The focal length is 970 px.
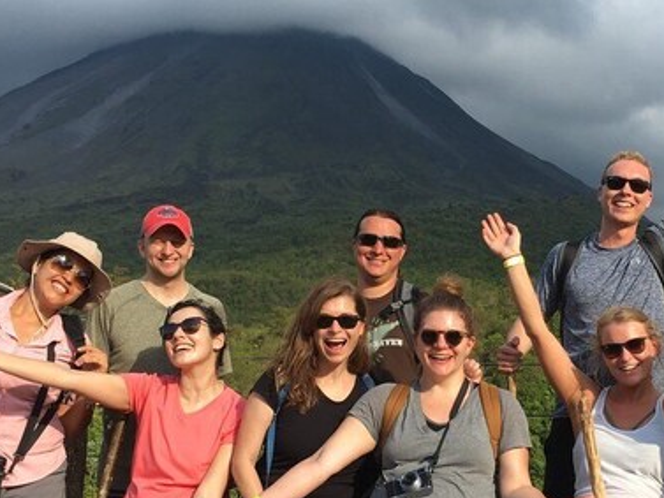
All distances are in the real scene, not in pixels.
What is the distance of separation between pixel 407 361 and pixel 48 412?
1.45m

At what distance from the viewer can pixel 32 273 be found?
4.10 metres

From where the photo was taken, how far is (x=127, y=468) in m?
4.14

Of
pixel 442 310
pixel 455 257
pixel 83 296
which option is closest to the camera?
pixel 442 310

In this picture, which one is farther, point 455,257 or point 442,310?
point 455,257

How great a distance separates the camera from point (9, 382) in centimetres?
399

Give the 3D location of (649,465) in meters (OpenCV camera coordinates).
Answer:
(1.14, 0.78, 3.34)

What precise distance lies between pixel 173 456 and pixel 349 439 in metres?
0.72

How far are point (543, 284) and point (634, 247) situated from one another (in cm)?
40

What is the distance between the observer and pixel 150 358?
4287mm

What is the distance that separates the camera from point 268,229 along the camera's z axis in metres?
78.8

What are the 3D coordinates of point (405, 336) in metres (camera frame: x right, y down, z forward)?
(0.30, 0.36, 3.94)

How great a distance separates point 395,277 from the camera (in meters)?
4.23

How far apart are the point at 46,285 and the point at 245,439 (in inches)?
42.0

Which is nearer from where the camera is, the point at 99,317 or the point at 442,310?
the point at 442,310

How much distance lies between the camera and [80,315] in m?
4.37

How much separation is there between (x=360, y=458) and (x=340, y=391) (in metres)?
0.28

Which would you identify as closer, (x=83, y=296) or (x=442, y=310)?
(x=442, y=310)

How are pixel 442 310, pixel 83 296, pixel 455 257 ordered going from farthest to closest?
pixel 455 257
pixel 83 296
pixel 442 310

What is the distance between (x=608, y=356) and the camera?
3.41 metres

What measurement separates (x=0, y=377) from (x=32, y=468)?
0.39 meters

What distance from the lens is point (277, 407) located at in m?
3.74

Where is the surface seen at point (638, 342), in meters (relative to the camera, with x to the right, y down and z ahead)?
(1.10, 0.33, 3.36)
